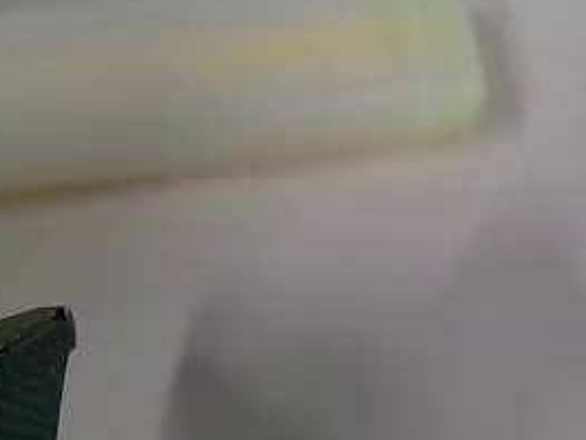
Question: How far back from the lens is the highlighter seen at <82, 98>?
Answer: 12.2 cm, roughly.

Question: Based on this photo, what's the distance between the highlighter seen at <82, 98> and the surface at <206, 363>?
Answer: Around 4.0 cm, point to point.

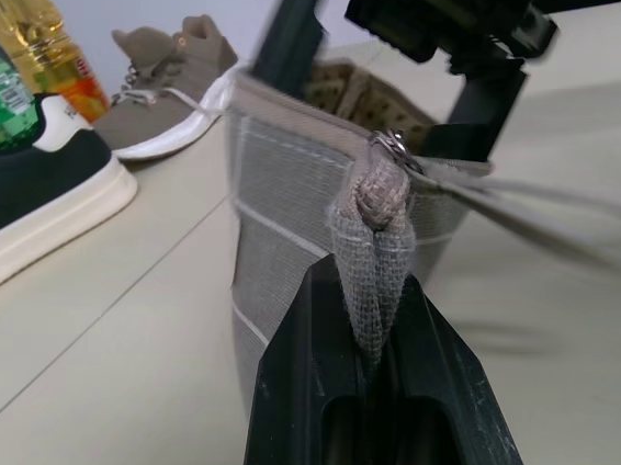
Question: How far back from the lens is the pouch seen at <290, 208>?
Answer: 11.5 cm, roughly.

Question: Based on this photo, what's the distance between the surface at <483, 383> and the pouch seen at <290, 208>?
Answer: Around 6.8 cm, point to point.

